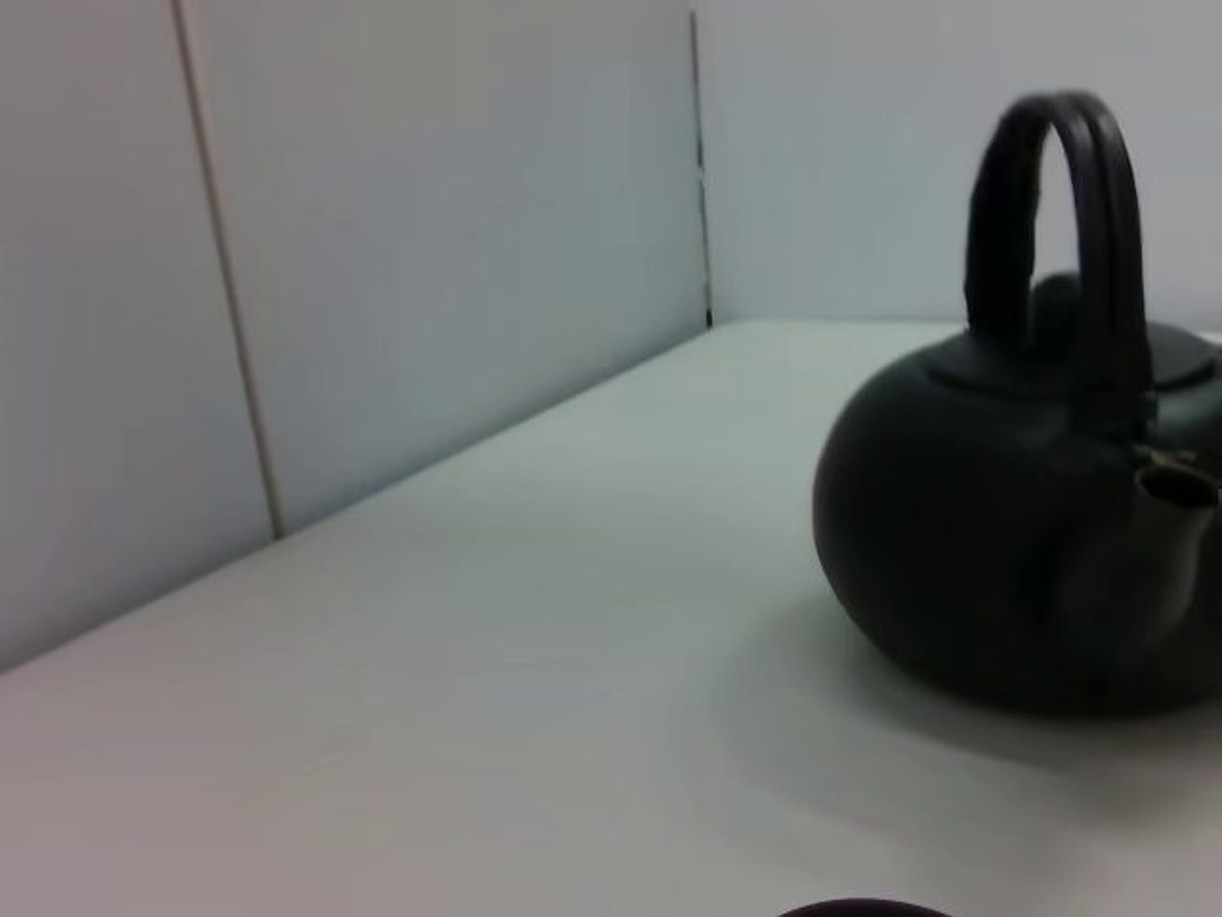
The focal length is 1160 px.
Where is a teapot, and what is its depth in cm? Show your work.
Position in the image: (1012, 554)
Edge pixels: (1016, 104), (1016, 709)
Size in pixels = 709 − 104 = 605 px
Physical size ≈ 15.7 cm
Depth = focal length × physical size / size in pixels = 1160 × 15.7 / 605 = 30.1 cm
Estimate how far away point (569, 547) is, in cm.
45.0
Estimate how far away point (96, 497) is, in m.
0.422
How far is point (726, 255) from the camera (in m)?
0.782
